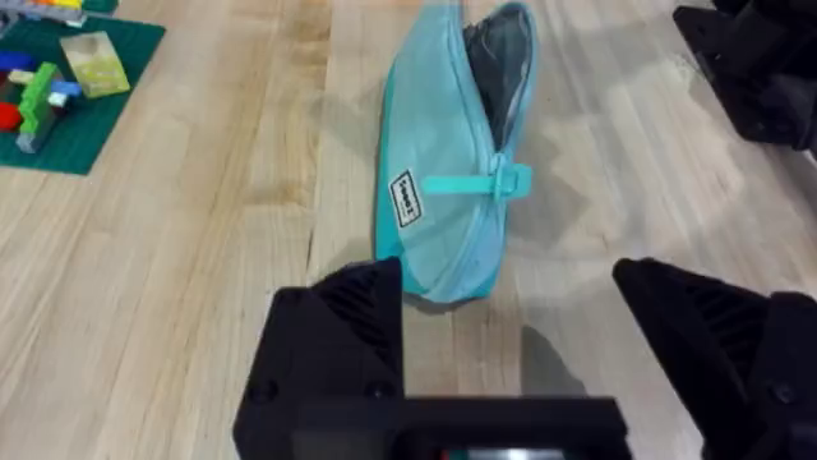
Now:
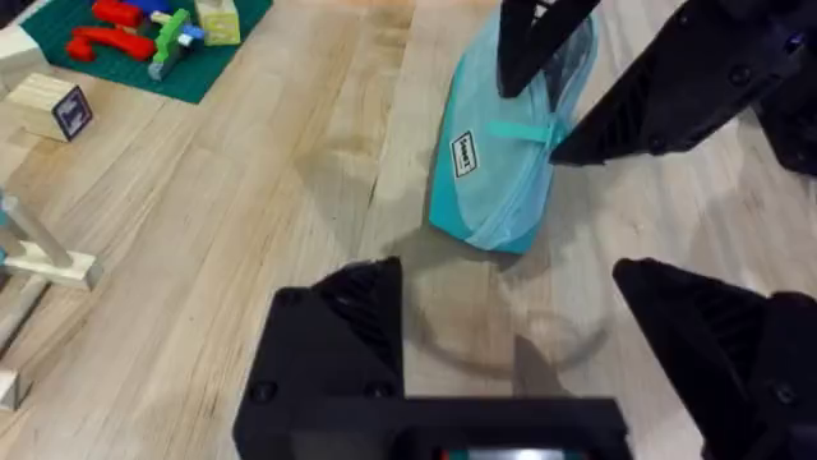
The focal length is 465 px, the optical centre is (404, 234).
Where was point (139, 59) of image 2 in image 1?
[7, 130]
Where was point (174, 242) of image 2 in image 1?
[75, 361]
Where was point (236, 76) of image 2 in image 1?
[131, 130]
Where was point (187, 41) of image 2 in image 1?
[60, 101]
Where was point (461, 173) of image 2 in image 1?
[405, 222]
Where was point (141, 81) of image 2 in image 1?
[12, 157]
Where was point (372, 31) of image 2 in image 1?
[286, 48]
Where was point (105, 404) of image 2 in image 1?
out of view
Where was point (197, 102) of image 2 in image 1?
[85, 172]
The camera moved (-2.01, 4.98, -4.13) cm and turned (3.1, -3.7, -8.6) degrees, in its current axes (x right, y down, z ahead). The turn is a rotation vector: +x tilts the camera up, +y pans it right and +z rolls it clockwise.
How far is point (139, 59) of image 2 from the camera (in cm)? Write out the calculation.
Match in image 1: (7, 130)
Lens distortion: small
With the camera's turn undone = (7, 130) rotated by (-3.1, 3.7, 8.6) degrees = (77, 108)
Disparity in x = 77 - 139 = -62 px
Pixels from centre = 77 - 404 = -327 px
Depth = (focal length * move right - pixels from centre * move ahead) / disparity = (465 * (-2.01) - (-327) * (-4.13)) / (-62) = (-934.65 - 1350.51) / (-62) = -2285.16 / (-62) = 36.9 cm
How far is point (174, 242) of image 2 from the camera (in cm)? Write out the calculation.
Match in image 1: (75, 361)
Lens distortion: small
With the camera's turn undone = (75, 361) rotated by (-3.1, 3.7, 8.6) degrees = (98, 335)
Disparity in y = 335 - 242 = 93 px
Pixels from centre = 335 - 234 = 101 px
Depth = (focal length * move down - pixels from centre * move ahead) / disparity = (465 * 4.98 - 101 * (-4.13)) / 93 = (2315.7 - (-417.13)) / 93 = 2732.83 / 93 = 29.4 cm
